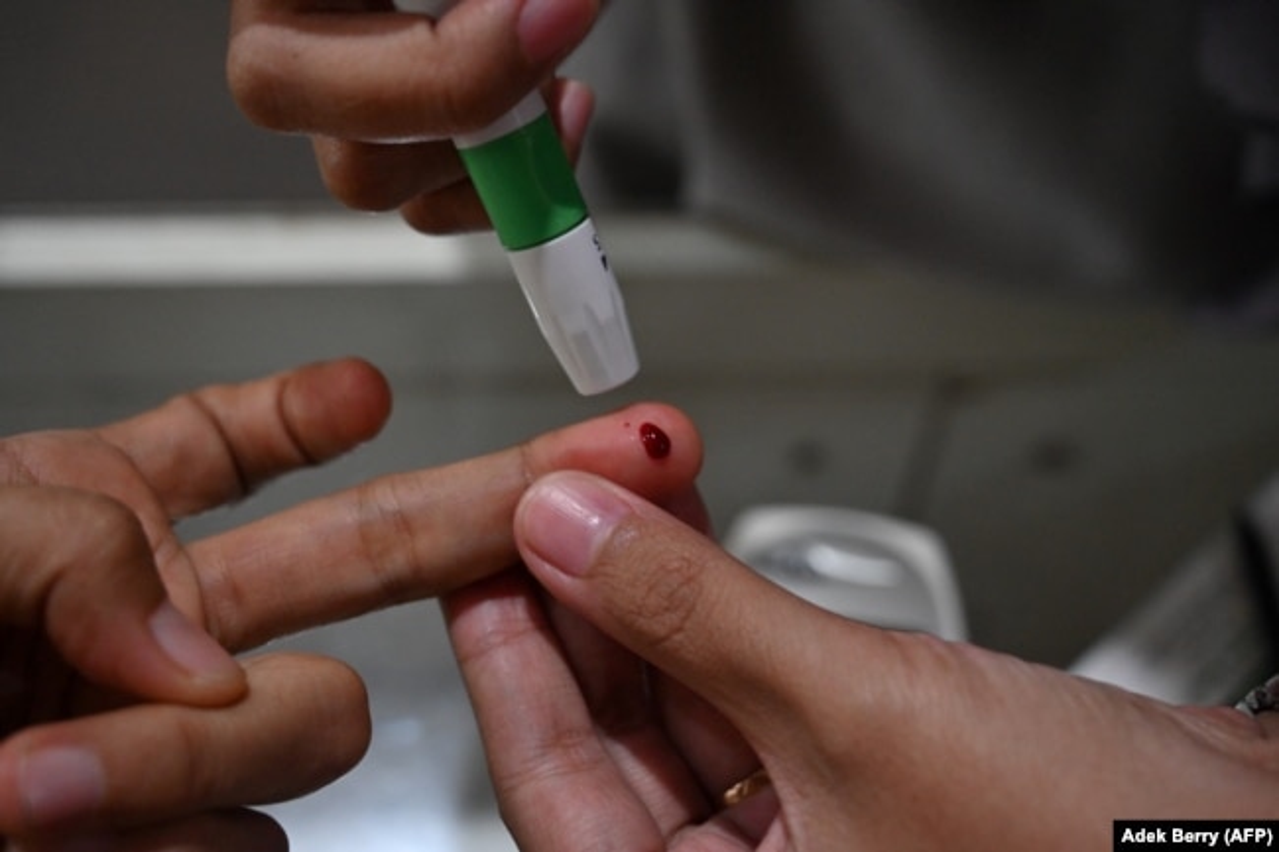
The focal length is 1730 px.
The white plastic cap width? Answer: 1.3 centimeters
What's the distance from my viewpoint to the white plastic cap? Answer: 25.9 centimeters
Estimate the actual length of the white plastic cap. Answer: 2.4 centimeters
